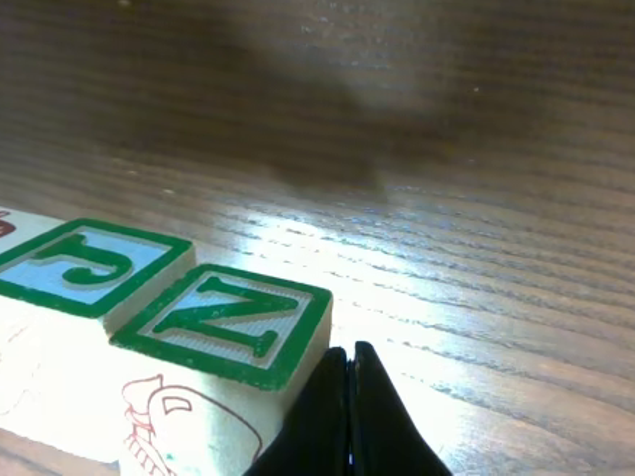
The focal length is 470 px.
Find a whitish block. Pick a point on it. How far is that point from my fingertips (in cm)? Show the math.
Where the fingertips would meet: at (335, 385), depth ≈ 9.5 cm
Whitish block: at (222, 346), depth ≈ 8.2 cm
Ahead = object depth - fingertip depth = 8.2 - 9.5 = -1.3 cm
Right of the fingertips ≈ -2.0 cm
Down from the fingertips ≈ -1.2 cm
Distance = sqrt(ahead^2 + right^2 + down^2) = sqrt((-1.3)^2 + (-2.0)^2 + (-1.2)^2) = 2.7 cm
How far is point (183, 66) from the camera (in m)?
0.139
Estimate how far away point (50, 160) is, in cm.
15.4
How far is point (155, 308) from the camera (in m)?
0.090
